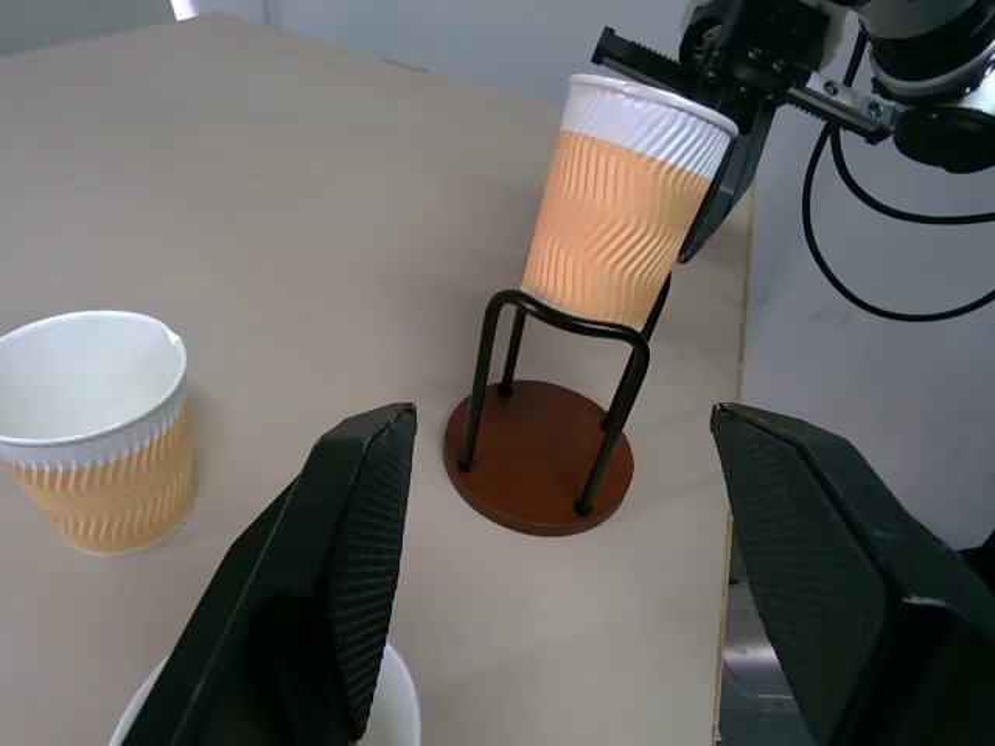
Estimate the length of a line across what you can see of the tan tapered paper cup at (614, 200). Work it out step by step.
Physical size ≈ 6.0 cm
Edge pixels: (547, 185), (692, 219)
Size in the image = sqrt((692 - 547)^2 + (219 - 185)^2) = 149 px
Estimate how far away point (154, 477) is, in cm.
23.1
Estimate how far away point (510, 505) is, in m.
0.294
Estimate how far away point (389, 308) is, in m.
0.404
